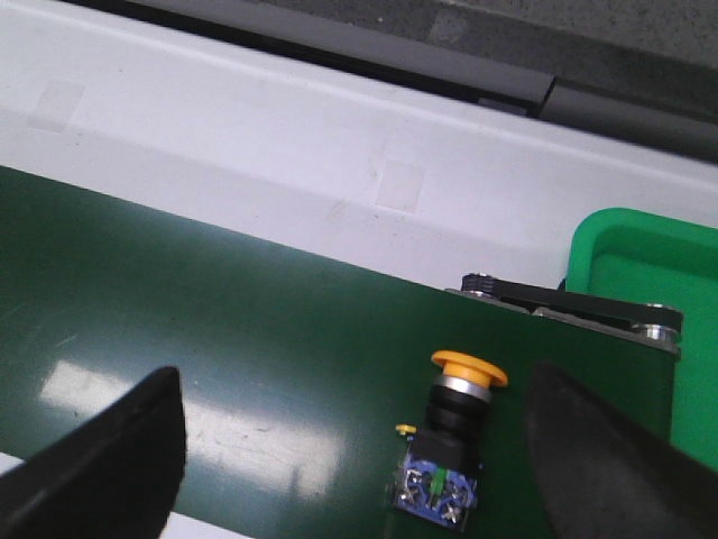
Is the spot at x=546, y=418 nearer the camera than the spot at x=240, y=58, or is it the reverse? The spot at x=546, y=418 is nearer.
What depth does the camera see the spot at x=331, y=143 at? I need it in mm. 420 millimeters or so.
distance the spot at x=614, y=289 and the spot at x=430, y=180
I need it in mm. Looks like 146 millimeters.
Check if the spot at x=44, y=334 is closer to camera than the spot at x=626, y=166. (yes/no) yes
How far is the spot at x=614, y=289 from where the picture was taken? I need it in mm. Looks like 374 millimeters.
